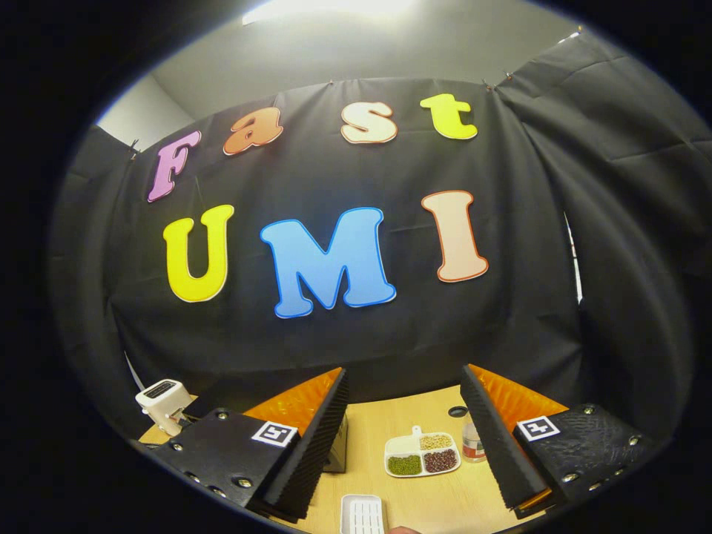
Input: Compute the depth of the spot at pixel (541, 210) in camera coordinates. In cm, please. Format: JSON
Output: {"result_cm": 58}
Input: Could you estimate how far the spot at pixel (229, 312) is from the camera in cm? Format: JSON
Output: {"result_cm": 64}
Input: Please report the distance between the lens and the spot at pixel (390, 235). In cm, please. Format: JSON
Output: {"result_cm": 66}
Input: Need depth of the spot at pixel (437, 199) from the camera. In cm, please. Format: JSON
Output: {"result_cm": 66}
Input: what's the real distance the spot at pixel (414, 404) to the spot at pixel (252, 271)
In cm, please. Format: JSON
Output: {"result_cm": 63}
